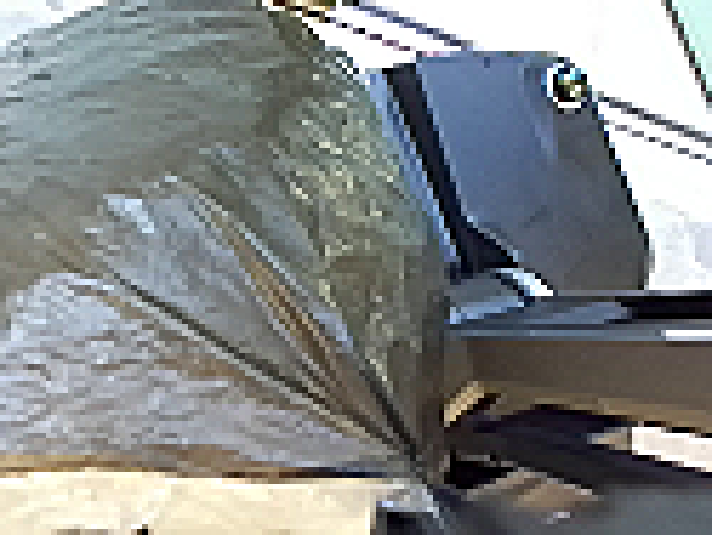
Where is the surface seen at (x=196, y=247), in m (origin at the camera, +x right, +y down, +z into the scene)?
(-0.043, -0.005, 0.136)

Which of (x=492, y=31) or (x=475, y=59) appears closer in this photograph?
(x=475, y=59)

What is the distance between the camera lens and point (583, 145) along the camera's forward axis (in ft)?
2.010

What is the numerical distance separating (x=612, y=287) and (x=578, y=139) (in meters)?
0.173

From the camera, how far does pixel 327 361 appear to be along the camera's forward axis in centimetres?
13.0

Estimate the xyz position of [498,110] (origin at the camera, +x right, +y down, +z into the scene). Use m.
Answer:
(0.155, -0.173, 0.582)

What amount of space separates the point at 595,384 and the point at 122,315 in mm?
179

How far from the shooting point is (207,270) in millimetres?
134

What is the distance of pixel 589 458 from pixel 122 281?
216 millimetres

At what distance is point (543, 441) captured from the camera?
0.840 ft

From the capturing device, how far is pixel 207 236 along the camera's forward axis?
0.138 m

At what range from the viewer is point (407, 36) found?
2.903ft

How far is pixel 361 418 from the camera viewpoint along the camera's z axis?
5.00 inches

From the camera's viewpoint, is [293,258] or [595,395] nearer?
[293,258]

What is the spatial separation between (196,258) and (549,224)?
1.648 feet

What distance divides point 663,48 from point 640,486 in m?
1.270

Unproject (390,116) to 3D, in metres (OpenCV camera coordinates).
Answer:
(0.037, -0.167, 0.576)

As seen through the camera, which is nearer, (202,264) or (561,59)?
(202,264)

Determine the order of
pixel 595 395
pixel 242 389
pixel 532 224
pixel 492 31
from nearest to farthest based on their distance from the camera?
pixel 242 389
pixel 595 395
pixel 532 224
pixel 492 31

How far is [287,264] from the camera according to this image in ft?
0.458

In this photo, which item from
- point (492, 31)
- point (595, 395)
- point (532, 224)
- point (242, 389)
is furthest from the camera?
point (492, 31)

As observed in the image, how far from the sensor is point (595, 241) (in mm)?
587
